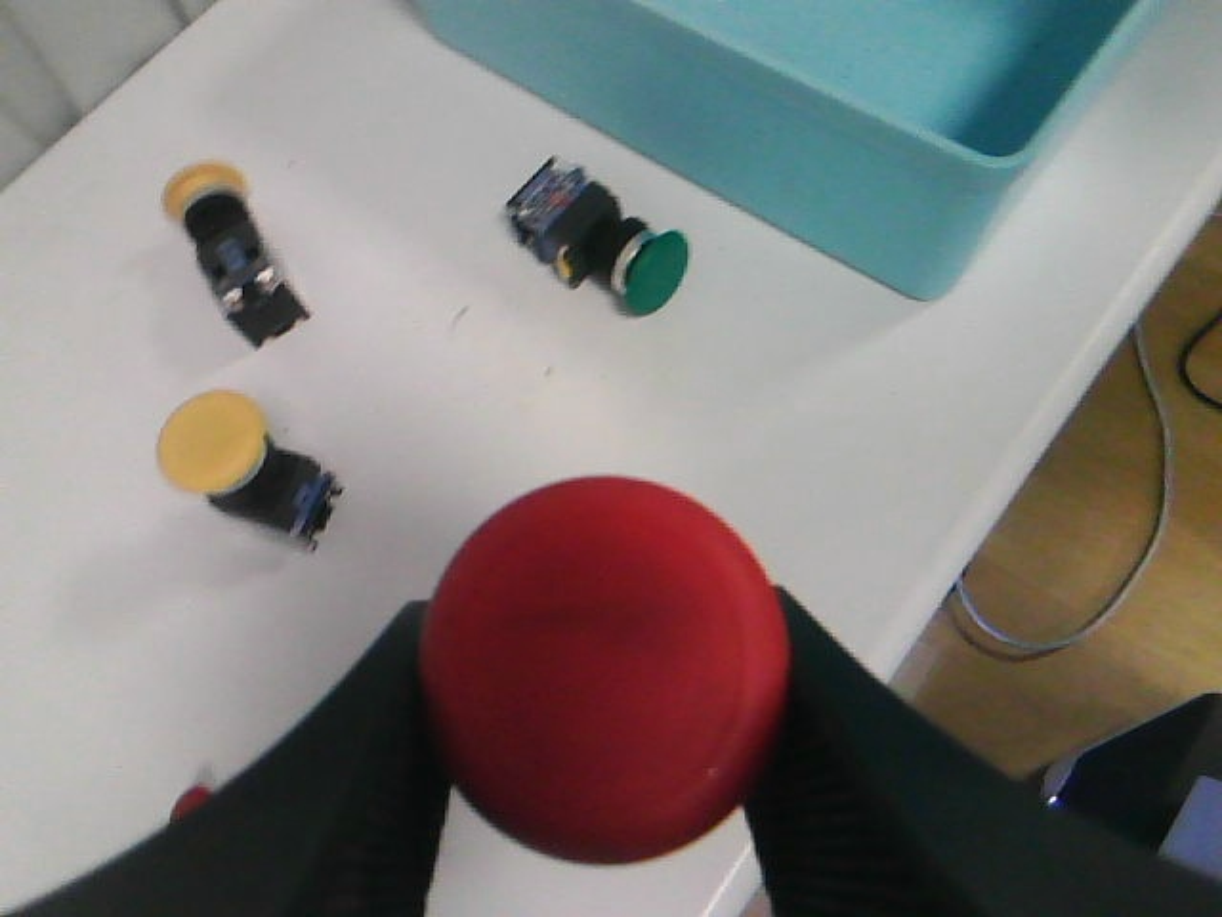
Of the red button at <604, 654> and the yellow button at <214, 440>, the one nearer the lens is the red button.
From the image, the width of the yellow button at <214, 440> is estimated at 36 mm.
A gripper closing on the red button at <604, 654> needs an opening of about 37 mm.
